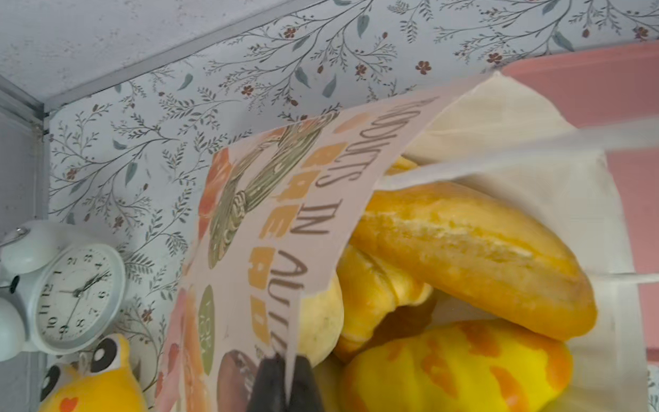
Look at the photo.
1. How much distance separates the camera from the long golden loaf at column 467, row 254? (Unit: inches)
6.9 in.
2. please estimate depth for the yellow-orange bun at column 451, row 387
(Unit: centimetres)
18.2 cm.
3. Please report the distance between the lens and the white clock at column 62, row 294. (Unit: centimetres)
31.9 cm.
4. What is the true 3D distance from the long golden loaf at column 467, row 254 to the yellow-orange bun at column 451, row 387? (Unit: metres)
0.058 m.
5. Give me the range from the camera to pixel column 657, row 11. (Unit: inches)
16.0 in.
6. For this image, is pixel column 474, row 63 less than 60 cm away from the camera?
Yes.
